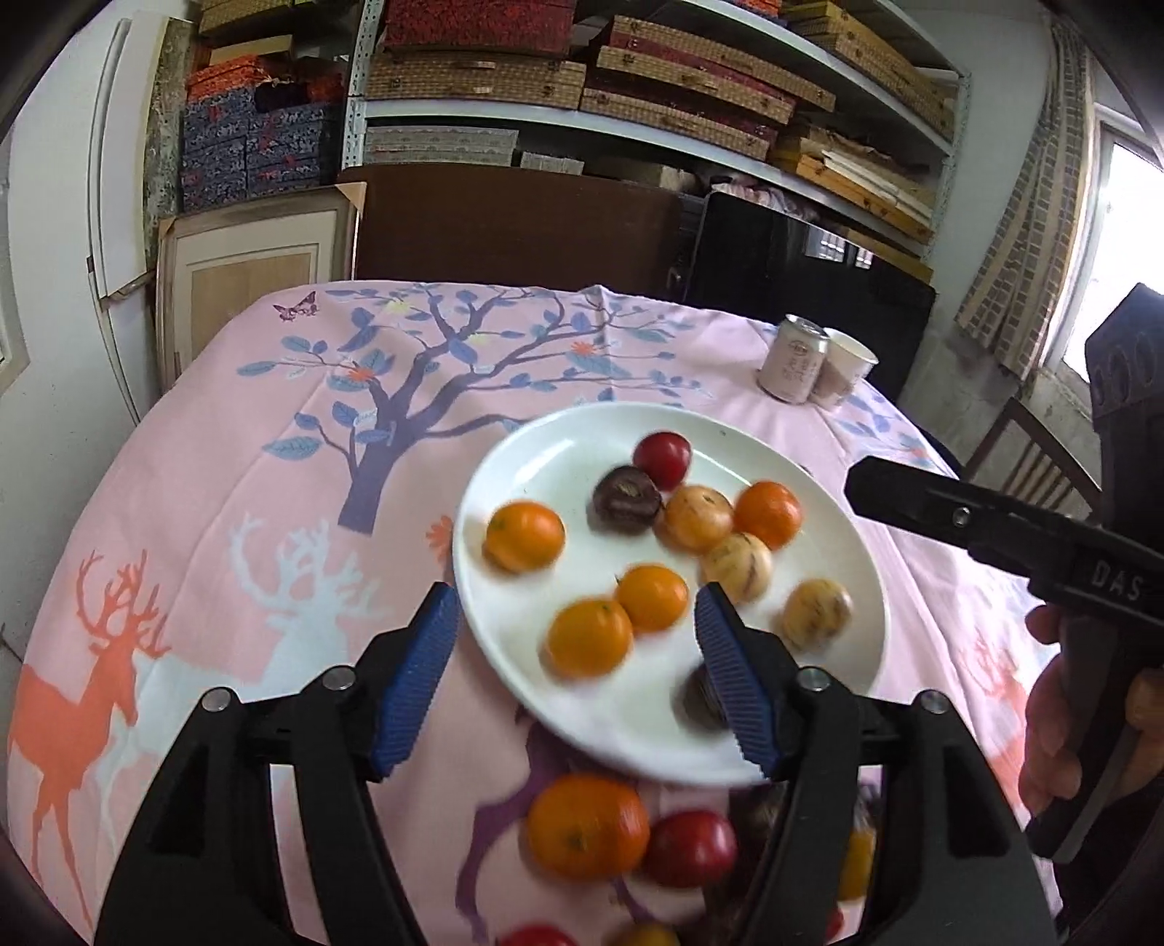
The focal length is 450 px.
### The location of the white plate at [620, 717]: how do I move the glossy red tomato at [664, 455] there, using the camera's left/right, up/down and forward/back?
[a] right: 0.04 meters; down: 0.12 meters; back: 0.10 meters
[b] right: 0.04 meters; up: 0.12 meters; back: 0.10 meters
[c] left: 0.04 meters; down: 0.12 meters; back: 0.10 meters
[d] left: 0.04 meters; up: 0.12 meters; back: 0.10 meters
[c] left: 0.04 meters; down: 0.12 meters; back: 0.10 meters

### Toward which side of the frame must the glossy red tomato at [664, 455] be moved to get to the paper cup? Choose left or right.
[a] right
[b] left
[a] right

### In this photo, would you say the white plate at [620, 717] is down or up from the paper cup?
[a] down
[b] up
[a] down

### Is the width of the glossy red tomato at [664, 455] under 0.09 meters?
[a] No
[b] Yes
[b] Yes

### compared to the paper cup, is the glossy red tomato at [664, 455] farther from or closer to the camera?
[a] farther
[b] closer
[b] closer

